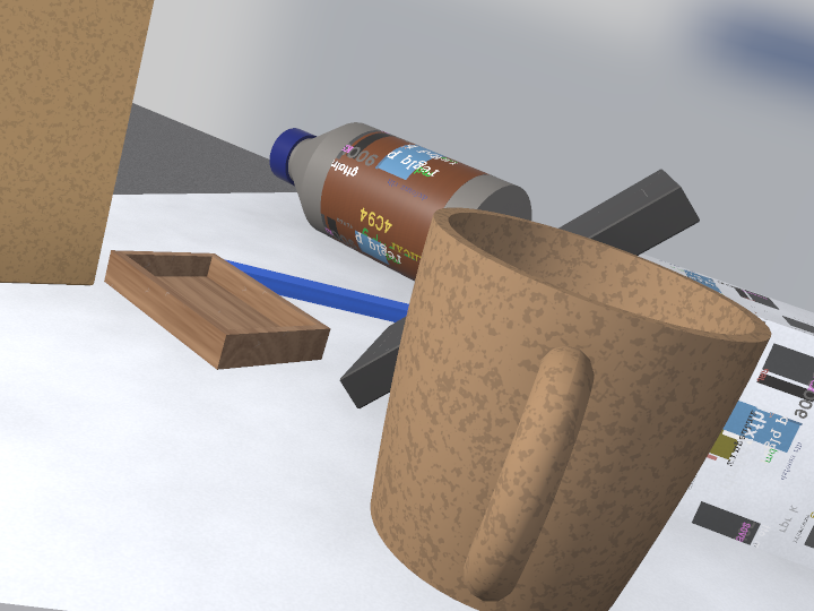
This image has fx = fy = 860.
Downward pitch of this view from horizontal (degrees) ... 16
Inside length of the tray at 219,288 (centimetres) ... 6.2
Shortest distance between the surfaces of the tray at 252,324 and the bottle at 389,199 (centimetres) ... 10.0
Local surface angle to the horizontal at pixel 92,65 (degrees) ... 90
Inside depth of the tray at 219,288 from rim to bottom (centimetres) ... 0.8
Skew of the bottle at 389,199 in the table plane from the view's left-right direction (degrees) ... 39
